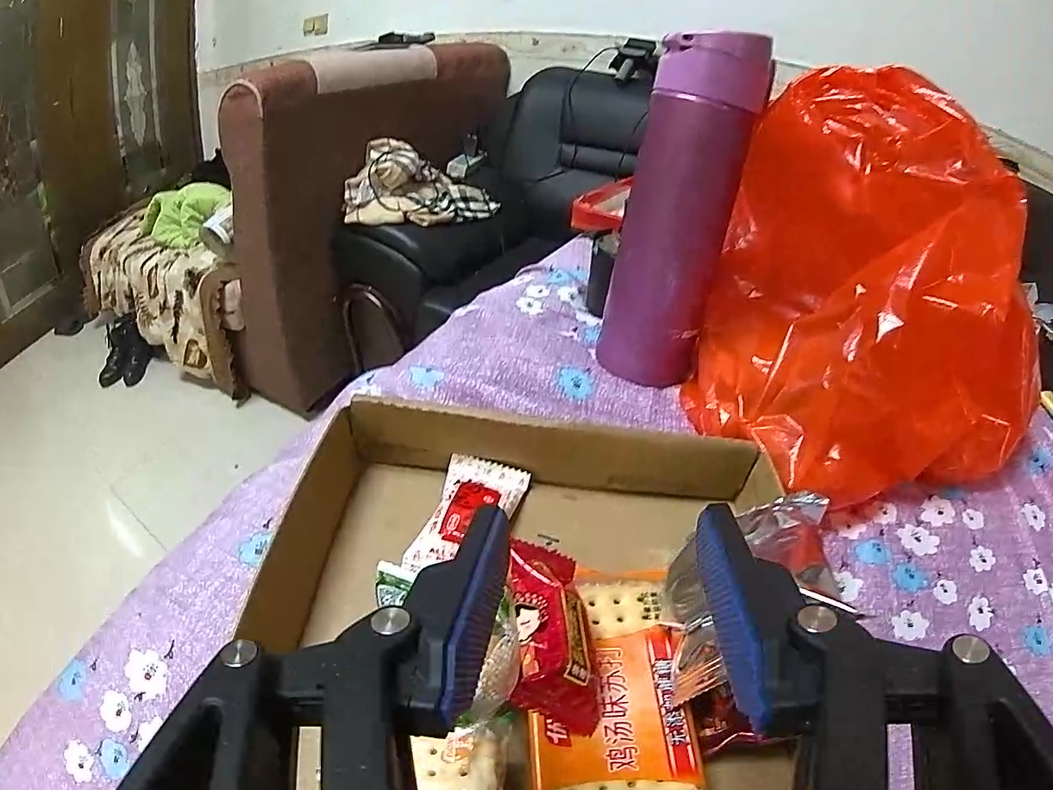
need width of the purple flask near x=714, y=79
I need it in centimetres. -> 5.8 centimetres.
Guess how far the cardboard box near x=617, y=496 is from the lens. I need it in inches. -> 10.1 inches.
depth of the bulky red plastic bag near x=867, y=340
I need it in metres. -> 0.229 metres.
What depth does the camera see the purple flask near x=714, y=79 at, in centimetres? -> 24.9 centimetres.
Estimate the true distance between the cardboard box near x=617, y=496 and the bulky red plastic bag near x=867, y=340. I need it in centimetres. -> 14.3 centimetres.
